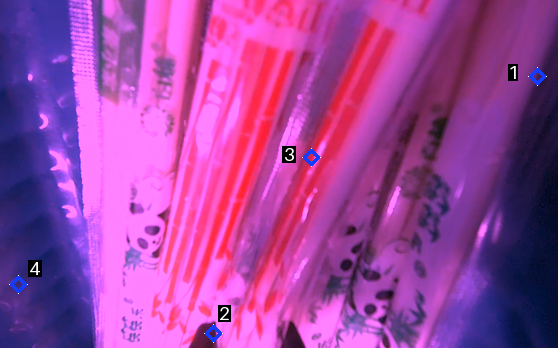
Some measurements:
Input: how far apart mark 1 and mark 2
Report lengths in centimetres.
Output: 8.5 centimetres
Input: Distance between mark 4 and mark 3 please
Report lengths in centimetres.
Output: 11.2 centimetres
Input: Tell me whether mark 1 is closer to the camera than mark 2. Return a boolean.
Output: true
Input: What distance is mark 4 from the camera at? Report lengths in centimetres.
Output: 11.6 centimetres
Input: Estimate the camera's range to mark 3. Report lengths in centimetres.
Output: 7.3 centimetres
